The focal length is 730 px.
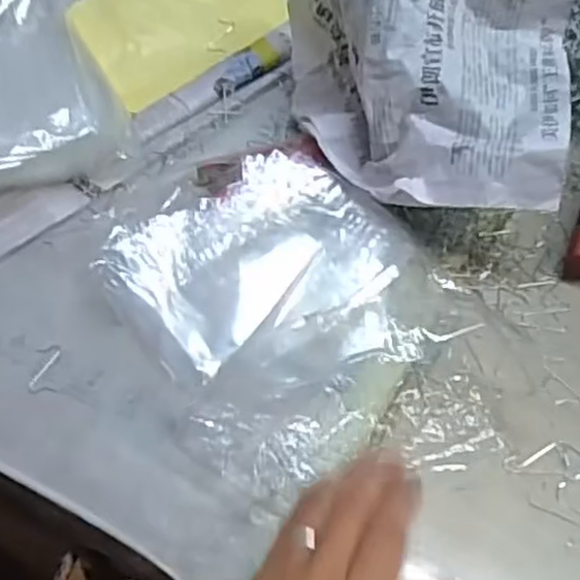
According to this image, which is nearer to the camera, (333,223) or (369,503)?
(369,503)

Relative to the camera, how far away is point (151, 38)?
655 millimetres

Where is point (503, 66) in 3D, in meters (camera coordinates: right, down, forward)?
(0.145, -0.152, 0.498)

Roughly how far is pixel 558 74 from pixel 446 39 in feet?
0.26

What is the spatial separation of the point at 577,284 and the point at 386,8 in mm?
230

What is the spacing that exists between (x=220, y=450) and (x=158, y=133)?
0.29 meters

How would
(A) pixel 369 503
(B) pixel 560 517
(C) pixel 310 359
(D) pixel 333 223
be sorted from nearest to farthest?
(A) pixel 369 503
(B) pixel 560 517
(C) pixel 310 359
(D) pixel 333 223

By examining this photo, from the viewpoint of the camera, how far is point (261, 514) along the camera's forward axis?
1.320ft

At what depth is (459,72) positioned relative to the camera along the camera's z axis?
0.49 metres

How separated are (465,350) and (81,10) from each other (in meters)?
0.44

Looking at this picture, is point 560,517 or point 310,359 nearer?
point 560,517

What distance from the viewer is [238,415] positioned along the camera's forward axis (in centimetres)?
43.6

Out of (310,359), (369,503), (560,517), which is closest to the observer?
(369,503)

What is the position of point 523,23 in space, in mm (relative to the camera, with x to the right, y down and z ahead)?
(163, -185, 509)

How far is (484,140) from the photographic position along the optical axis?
48.1 centimetres

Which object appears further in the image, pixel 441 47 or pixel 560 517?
pixel 441 47

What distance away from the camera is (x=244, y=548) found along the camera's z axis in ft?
1.29

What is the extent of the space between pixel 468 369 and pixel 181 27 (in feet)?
1.33

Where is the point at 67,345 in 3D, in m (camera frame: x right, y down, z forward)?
(-0.141, 0.035, 0.476)

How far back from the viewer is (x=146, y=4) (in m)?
0.67

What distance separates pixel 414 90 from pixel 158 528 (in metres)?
0.32

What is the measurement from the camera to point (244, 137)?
61.3cm

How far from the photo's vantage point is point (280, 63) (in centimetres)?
65.7
